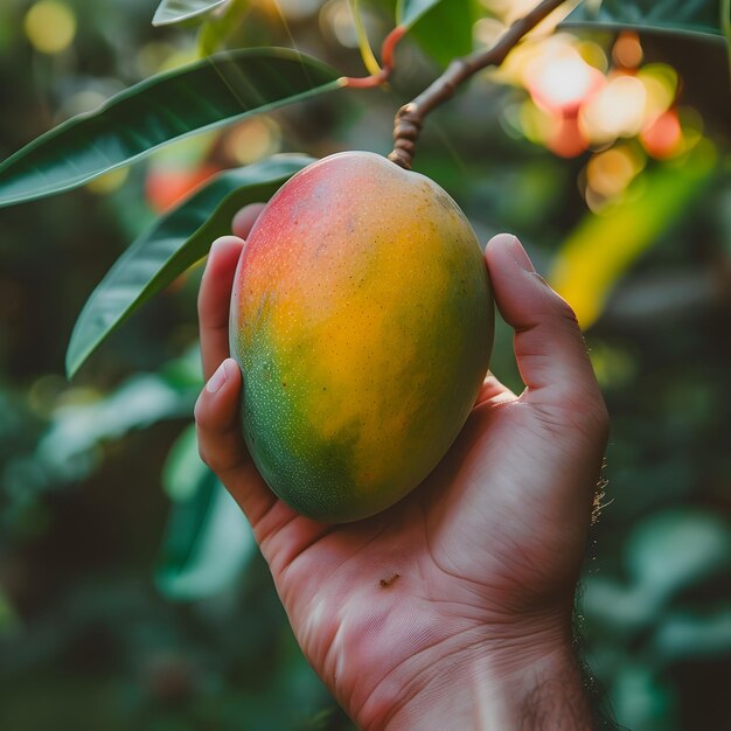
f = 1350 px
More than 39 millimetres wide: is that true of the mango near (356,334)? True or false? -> True.
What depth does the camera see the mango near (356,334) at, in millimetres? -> Around 412 millimetres.
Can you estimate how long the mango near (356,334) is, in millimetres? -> Around 115 millimetres.
